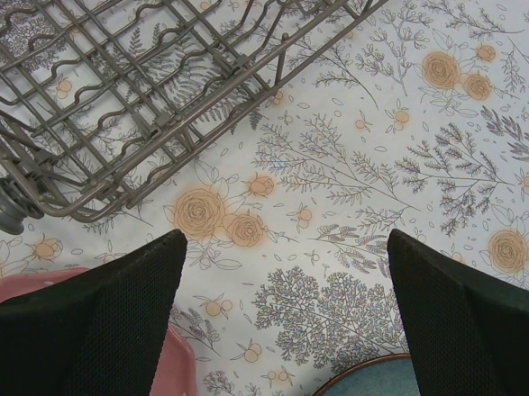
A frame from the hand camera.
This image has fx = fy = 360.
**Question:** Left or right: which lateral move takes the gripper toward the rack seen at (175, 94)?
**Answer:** Left.

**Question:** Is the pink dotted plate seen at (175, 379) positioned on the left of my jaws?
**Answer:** Yes.

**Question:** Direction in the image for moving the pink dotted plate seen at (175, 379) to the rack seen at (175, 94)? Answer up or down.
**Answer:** Up.

